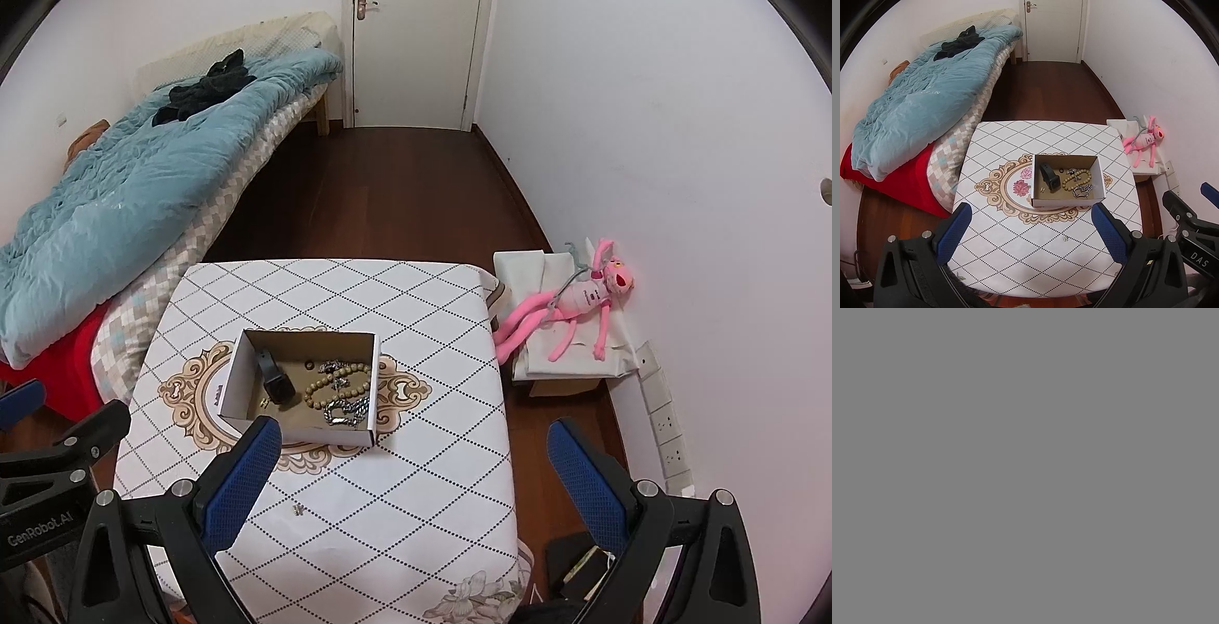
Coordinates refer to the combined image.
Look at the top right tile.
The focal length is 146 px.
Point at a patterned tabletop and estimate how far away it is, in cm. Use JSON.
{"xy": [1029, 261], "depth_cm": 29.4}
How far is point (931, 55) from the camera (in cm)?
105.9
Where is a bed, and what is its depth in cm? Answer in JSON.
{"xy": [918, 114], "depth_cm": 36.0}
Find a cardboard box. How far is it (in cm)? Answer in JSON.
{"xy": [1067, 201], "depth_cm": 31.8}
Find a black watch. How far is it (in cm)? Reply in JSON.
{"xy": [1049, 179], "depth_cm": 35.6}
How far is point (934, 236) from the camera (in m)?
0.06
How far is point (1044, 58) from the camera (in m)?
1.85
